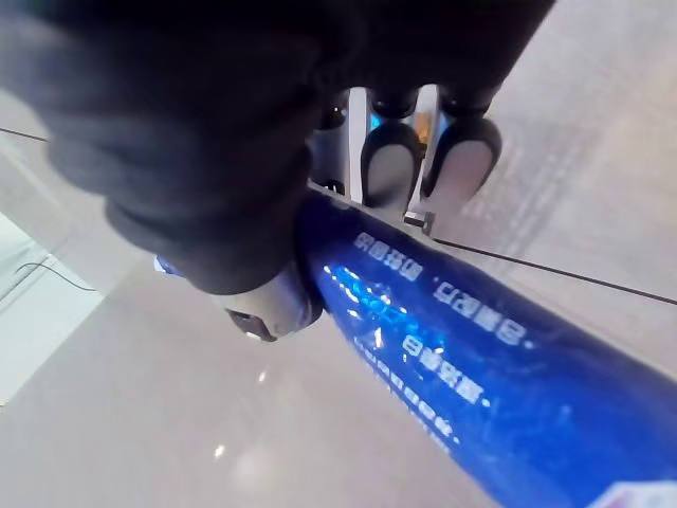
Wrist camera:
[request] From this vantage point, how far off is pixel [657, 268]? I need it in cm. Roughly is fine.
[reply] 33cm.
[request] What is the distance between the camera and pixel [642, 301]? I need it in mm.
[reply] 366mm.
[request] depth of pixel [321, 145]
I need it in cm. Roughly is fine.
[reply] 13cm.
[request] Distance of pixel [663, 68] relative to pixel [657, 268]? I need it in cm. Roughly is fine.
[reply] 21cm.
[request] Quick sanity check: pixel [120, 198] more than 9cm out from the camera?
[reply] No.
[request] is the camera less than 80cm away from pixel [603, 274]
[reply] Yes.
